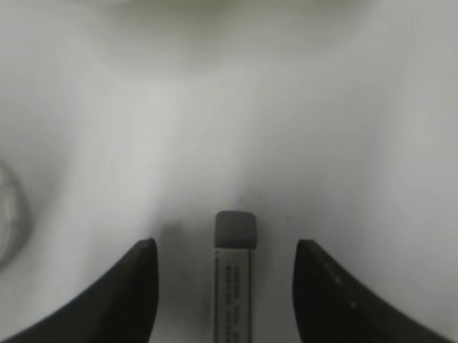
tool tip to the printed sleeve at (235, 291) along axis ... 0.3 in
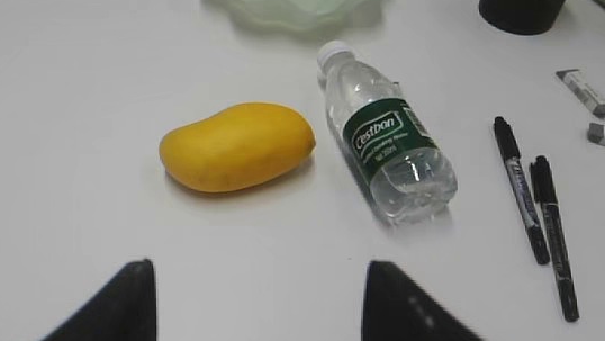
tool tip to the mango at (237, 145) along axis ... 10.9 in
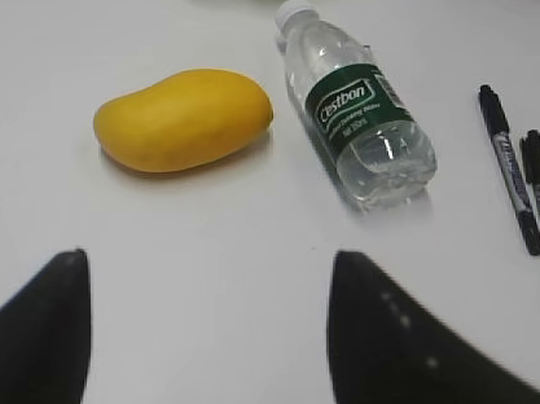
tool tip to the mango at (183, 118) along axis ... 10.9 in
